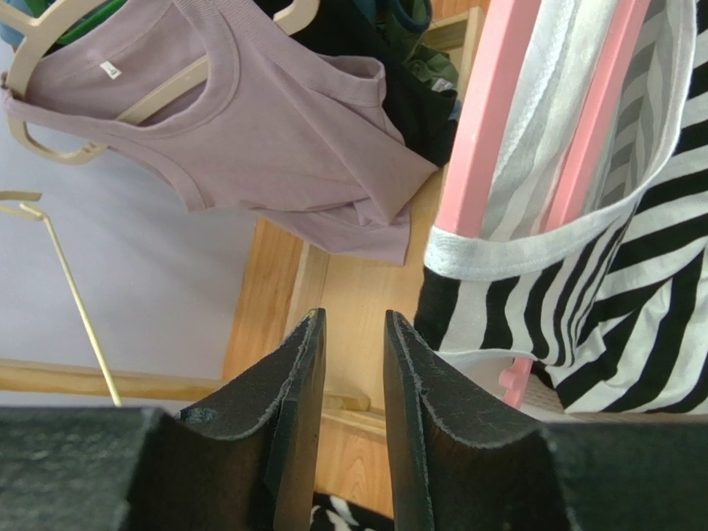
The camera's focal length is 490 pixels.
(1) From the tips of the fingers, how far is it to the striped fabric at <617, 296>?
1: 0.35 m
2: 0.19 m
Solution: 1: 0.35 m
